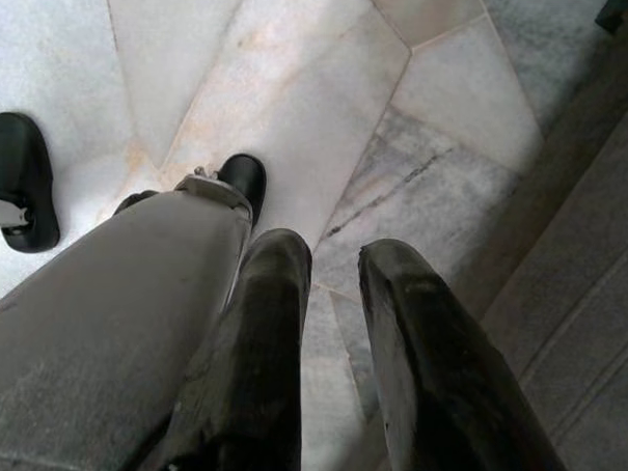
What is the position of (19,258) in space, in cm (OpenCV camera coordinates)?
(-44.9, 3.5, 64.1)

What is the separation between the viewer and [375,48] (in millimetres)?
591

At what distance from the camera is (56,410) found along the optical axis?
9.3 cm

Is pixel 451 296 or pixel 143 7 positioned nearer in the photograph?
pixel 451 296

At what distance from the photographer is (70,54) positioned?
565 mm

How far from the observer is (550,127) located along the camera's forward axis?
0.634m

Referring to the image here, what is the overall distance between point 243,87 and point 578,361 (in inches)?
20.34

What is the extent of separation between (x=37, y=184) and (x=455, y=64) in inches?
24.34

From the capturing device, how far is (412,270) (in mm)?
79

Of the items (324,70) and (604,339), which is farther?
(324,70)

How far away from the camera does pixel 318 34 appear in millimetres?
581

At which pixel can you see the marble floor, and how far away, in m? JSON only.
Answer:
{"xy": [299, 76], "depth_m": 0.594}

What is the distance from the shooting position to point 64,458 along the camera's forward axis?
8.6 centimetres

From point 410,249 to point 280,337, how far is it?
42 millimetres

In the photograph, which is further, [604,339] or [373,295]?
[604,339]

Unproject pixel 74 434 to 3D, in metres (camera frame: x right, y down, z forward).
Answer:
(-0.051, 0.042, 0.090)

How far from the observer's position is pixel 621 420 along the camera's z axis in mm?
345

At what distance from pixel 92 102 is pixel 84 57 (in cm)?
5.9
